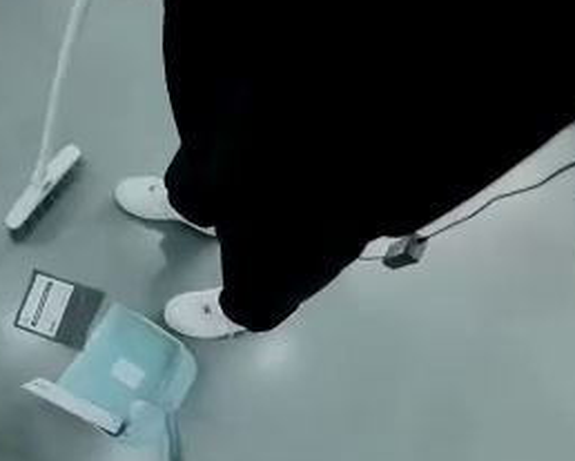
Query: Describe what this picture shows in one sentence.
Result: Looking down at a smooth greyish floor, the picture shows someone in black clothing and white shoes, with a white broom, a pale blue-green dustpan, a dark flat item with a white label and a black cable around them.
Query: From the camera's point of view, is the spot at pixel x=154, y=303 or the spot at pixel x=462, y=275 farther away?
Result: spot at pixel x=462, y=275
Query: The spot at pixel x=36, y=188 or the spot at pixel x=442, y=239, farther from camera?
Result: spot at pixel x=442, y=239
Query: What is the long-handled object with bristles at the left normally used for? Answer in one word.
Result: Sweeping
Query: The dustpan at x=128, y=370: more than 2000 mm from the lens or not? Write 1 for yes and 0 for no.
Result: 0
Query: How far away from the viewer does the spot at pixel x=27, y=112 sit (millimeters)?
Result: 788
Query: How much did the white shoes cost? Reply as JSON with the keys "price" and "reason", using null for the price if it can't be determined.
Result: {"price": null, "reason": "The photo does not show what the shoes cost."}
